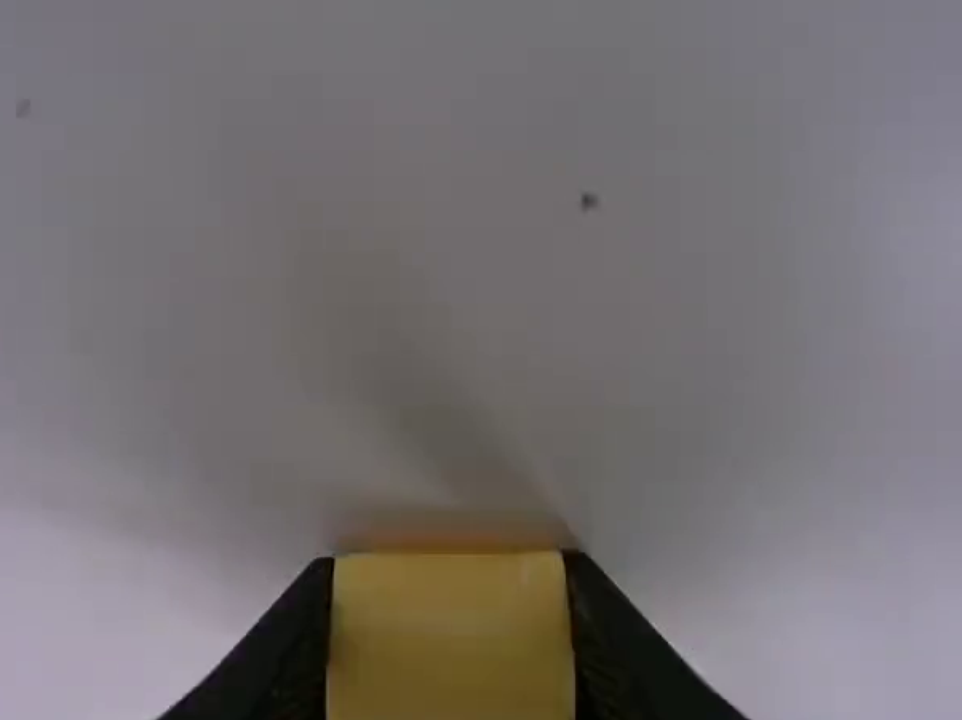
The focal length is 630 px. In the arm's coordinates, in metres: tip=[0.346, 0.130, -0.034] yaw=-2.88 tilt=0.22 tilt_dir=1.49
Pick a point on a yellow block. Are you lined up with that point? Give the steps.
Yellow block: pixel (451, 650)
Going straight down, the gripper lands at: (457, 591)
Offset right in the image ≈ 0.001 m
Offset up in the image ≈ 0.006 m, after correcting for the viewing angle (in raw pixels, the point is below the landing spot)
Image right, in the arm's axes = (cos(yaw), sin(yaw)) = (cos(-2.88), sin(-2.88)) = (-0.966, -0.259)
Image up, in the arm's axes = (-sin(yaw), cos(yaw)) = (0.259, -0.966)
Move = offset right · image right + offset up · image up = 0.001 · (-0.966, -0.259) + 0.006 · (0.259, -0.966) = (0.001, -0.006) m
Goal = tip + move = (0.346, 0.130) + (0.001, -0.006) = (0.347, 0.124) m
Length of the move = √(0.001² + (-0.006)²) = 0.006 m
Lined up (within 0.02 m)? 0.006 < 0.02, so yes
